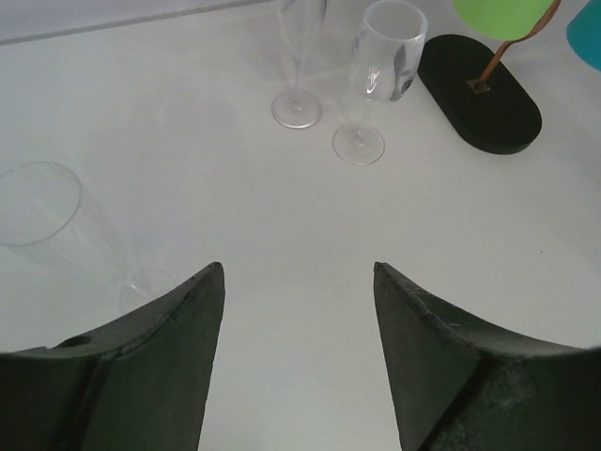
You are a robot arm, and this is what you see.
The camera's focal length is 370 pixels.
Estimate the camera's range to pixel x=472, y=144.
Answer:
That's 48.8 cm.
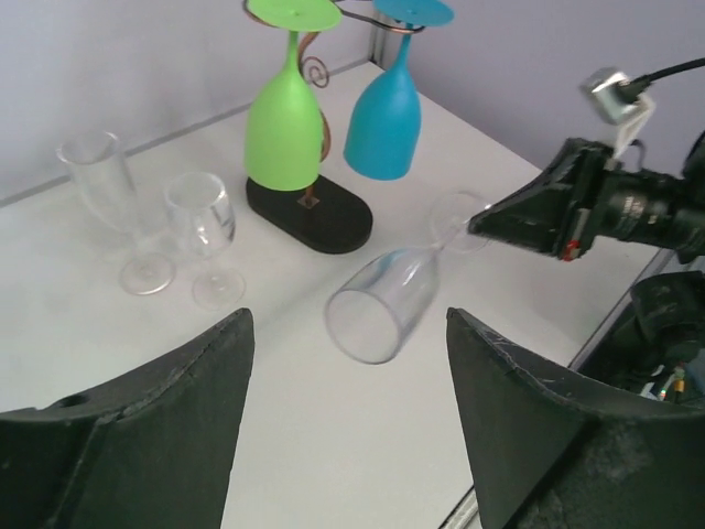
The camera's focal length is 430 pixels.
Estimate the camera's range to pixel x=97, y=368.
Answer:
That's 49.6 cm.
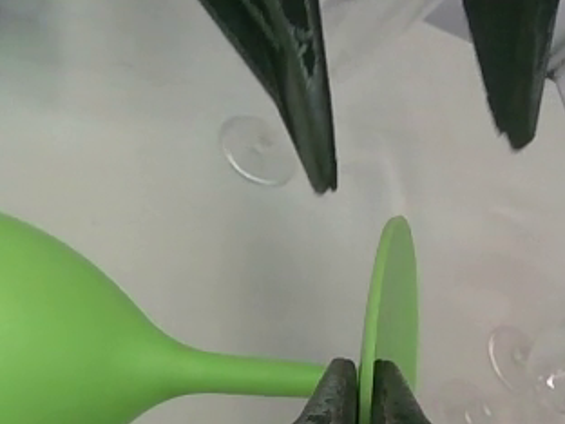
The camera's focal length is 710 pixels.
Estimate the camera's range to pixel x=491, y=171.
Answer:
That's 78.6 cm.
